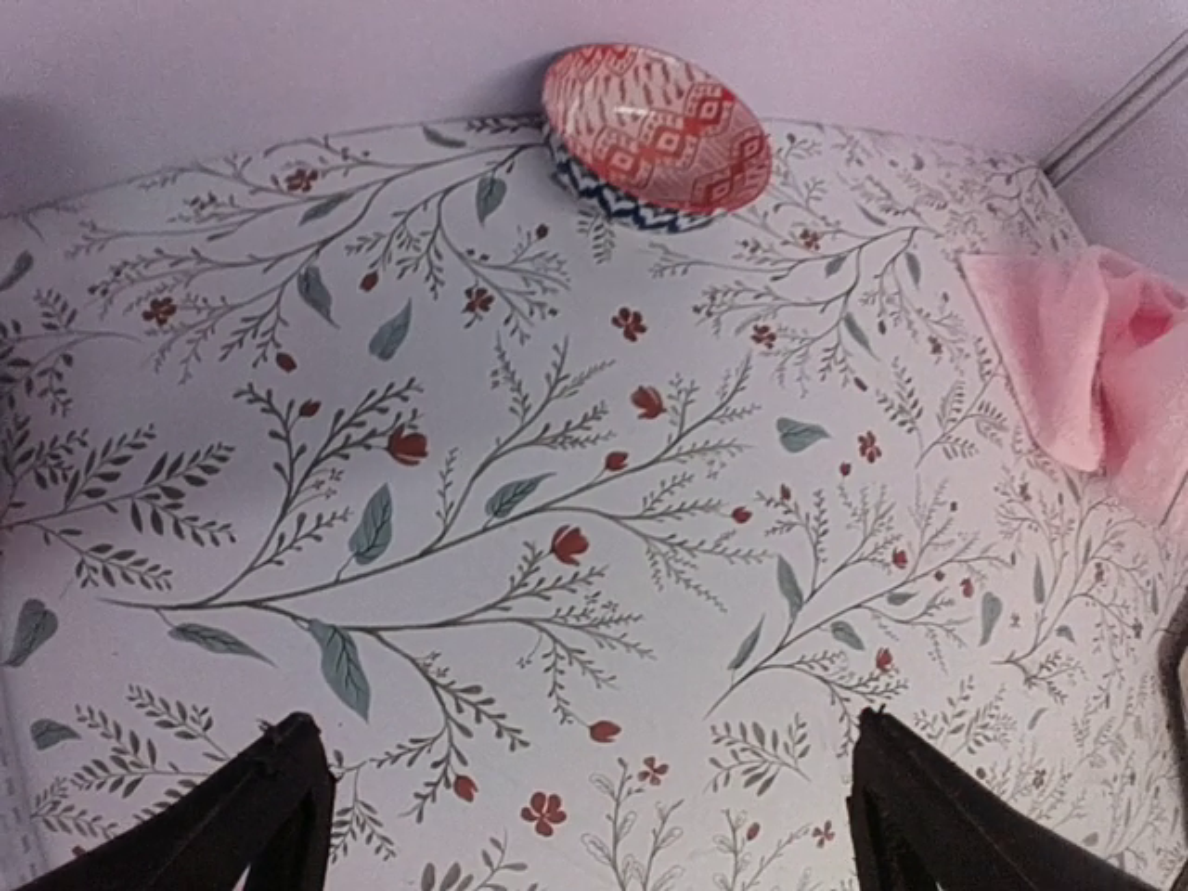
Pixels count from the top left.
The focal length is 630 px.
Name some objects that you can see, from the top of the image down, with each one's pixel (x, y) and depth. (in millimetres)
1. red patterned bowl: [659, 129], 319 mm
2. pink cloth: [1094, 346], 352 mm

